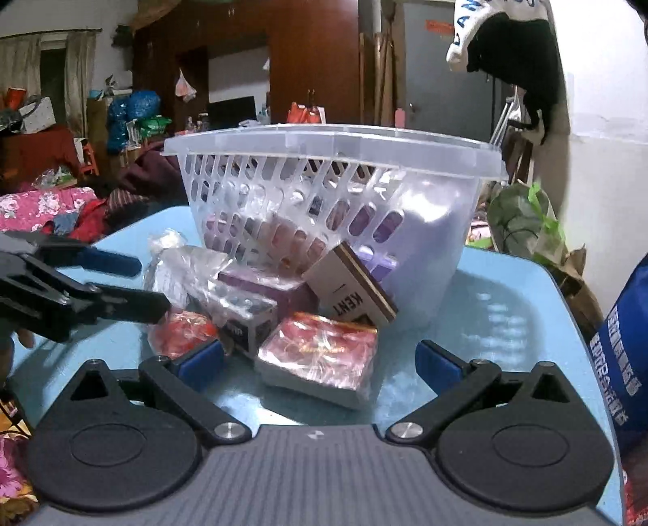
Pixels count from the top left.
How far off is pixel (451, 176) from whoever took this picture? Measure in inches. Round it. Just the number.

5

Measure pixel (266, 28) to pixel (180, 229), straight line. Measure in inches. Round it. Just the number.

100

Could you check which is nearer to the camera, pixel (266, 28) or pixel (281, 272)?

pixel (281, 272)

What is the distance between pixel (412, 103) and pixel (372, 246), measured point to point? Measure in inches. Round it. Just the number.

101

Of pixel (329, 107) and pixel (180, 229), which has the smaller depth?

pixel (180, 229)

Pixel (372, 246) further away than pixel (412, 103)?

No.

